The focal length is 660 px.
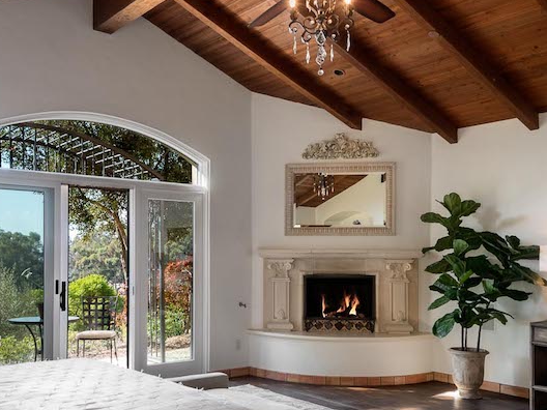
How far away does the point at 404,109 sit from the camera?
6.55m

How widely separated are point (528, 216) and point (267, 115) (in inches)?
111

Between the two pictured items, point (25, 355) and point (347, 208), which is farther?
point (347, 208)

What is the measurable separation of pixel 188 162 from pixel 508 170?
10.3 ft

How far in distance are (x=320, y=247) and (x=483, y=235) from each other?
165 cm

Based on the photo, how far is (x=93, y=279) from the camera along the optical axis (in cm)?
610

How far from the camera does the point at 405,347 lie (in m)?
6.63

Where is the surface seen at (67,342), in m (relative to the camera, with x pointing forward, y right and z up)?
(5.80, -1.86, -1.24)

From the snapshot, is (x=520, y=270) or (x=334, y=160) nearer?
(x=520, y=270)

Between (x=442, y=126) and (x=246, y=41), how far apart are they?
2142mm

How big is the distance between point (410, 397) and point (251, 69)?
3.56 m

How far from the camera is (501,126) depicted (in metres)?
6.43

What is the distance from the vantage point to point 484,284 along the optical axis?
592cm

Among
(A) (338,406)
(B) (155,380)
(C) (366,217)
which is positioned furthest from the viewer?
(C) (366,217)

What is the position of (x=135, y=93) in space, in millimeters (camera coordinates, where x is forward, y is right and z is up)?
(6340, -1333, 1054)

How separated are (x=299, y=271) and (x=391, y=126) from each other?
5.83 ft

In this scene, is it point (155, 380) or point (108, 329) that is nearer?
point (155, 380)

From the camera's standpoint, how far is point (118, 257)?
633 centimetres

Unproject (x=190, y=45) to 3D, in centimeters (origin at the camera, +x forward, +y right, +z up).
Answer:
(676, -86, 160)

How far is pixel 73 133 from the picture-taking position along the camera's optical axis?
6057 millimetres

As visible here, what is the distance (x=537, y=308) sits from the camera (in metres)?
6.05

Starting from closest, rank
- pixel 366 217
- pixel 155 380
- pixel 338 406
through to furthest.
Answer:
pixel 155 380, pixel 338 406, pixel 366 217

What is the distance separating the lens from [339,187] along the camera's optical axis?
703cm
